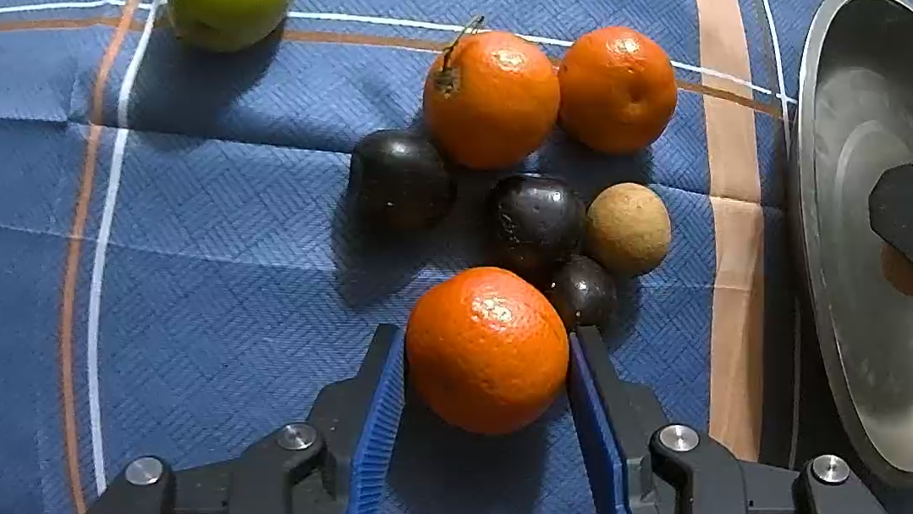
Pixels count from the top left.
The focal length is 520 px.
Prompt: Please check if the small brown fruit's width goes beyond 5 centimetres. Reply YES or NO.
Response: NO.

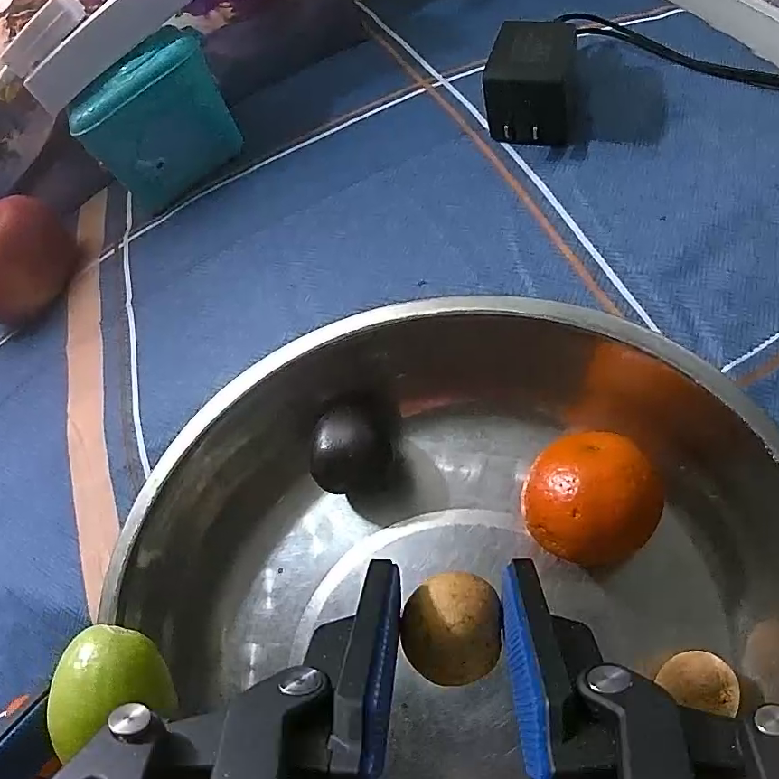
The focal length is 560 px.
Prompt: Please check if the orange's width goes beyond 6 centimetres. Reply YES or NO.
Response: NO.

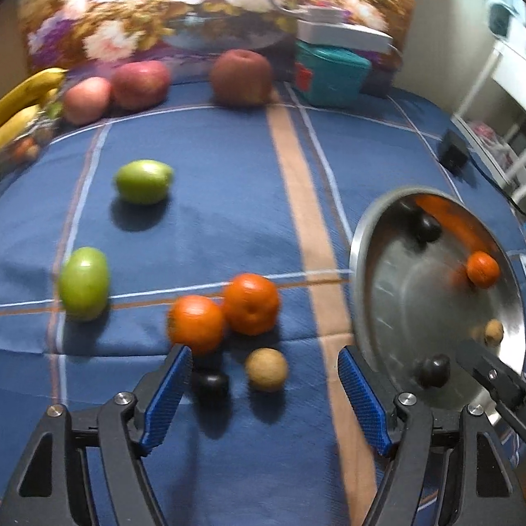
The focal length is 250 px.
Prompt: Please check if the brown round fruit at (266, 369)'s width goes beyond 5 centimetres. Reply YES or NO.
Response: NO.

